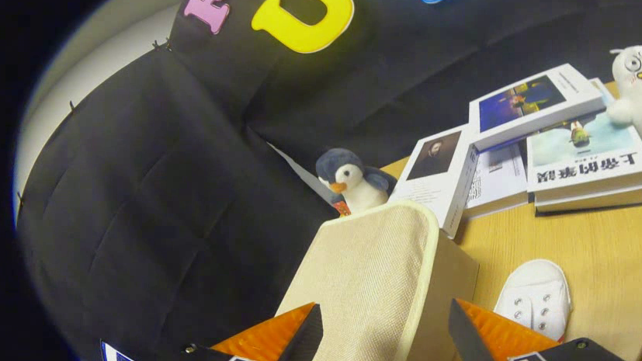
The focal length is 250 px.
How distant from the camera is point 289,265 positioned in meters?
1.080

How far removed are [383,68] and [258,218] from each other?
83.8 cm

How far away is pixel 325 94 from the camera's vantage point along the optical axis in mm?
828

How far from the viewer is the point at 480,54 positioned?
1.491ft

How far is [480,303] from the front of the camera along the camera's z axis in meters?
0.248

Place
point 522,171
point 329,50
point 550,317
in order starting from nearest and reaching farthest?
point 550,317 → point 522,171 → point 329,50

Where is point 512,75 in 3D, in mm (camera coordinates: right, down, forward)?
(432, -314, 438)

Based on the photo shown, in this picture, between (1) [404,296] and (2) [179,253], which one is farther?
(2) [179,253]

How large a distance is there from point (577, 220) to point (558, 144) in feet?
0.406

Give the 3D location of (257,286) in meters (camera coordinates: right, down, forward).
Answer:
(-0.298, 0.502, 0.985)

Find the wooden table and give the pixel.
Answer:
(603,257)

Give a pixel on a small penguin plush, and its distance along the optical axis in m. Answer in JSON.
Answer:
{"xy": [351, 183], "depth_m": 0.545}

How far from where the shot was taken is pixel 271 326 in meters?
0.107

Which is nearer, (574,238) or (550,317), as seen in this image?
(550,317)

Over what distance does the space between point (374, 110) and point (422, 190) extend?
0.444 m

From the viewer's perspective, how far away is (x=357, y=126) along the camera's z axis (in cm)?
86.2

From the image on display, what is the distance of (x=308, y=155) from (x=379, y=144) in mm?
368

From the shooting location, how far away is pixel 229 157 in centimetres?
112.5

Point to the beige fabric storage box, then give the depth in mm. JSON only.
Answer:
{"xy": [452, 280], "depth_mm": 237}

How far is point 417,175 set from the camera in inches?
19.06
